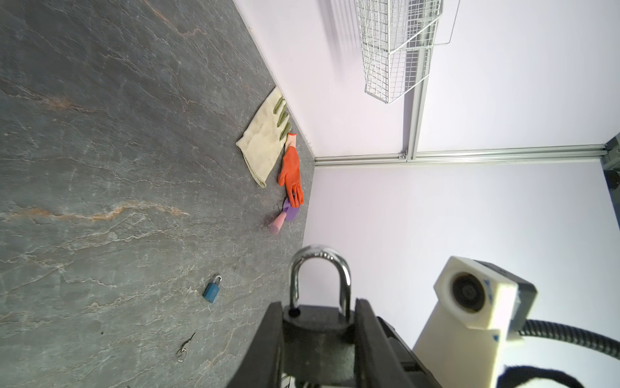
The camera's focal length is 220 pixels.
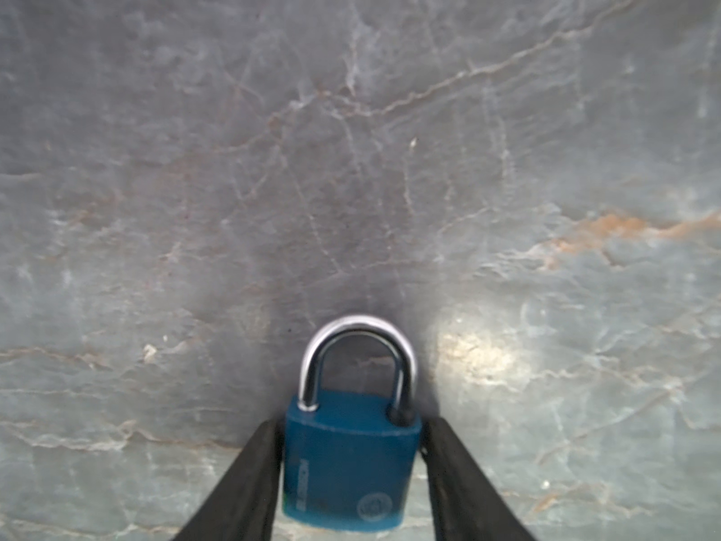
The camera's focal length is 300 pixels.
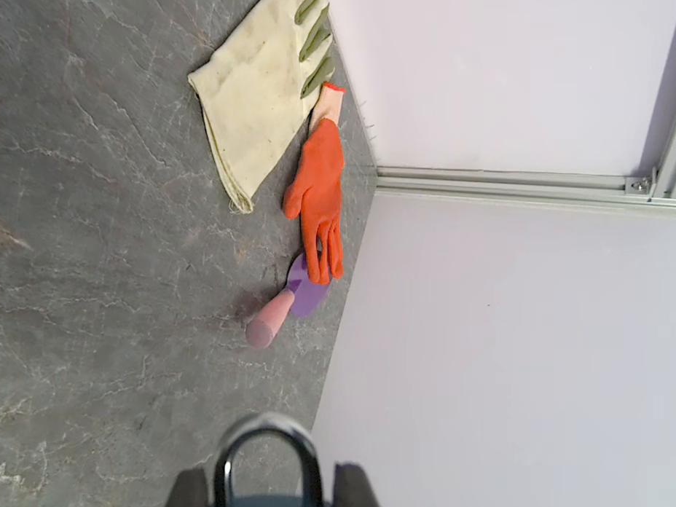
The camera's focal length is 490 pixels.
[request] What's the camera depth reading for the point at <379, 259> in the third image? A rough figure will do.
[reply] 82 cm
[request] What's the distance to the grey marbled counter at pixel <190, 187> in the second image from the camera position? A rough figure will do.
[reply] 8 cm
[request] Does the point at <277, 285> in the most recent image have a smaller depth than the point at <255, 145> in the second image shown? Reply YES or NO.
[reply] NO
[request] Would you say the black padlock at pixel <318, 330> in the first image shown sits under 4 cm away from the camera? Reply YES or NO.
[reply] NO
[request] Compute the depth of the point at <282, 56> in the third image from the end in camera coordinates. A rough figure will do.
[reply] 58 cm
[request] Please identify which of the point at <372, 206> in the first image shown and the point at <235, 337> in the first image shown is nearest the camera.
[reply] the point at <235, 337> in the first image shown
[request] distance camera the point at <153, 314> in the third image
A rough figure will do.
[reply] 35 cm
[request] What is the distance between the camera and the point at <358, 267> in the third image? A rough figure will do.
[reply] 82 cm
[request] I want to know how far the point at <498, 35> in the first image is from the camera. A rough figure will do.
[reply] 46 cm
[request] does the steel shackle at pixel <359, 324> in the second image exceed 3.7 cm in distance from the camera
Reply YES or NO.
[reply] YES
